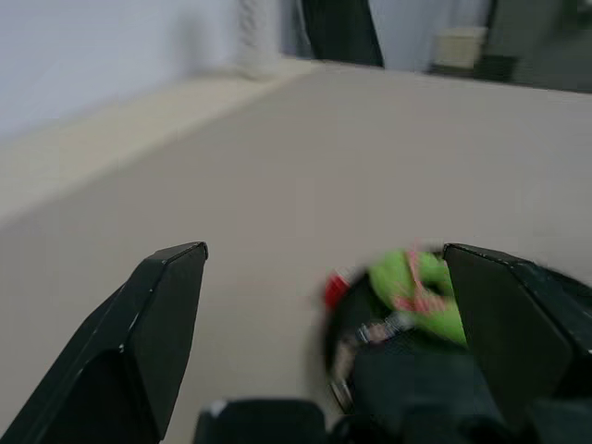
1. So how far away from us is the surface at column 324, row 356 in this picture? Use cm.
The depth is 21.5 centimeters.
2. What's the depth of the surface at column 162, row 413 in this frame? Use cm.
Roughly 7.1 centimeters.
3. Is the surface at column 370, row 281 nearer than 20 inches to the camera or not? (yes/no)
yes
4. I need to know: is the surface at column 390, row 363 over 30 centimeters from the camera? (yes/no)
no
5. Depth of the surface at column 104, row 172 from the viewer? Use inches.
16.2 inches or so.
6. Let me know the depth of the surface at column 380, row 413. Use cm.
I'd say 18.0 centimeters.
